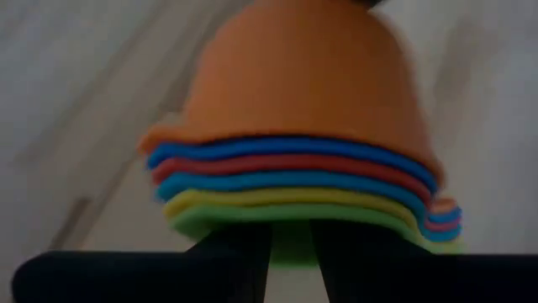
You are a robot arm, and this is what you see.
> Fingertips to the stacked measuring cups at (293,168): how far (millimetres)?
Approx. 44 millimetres.
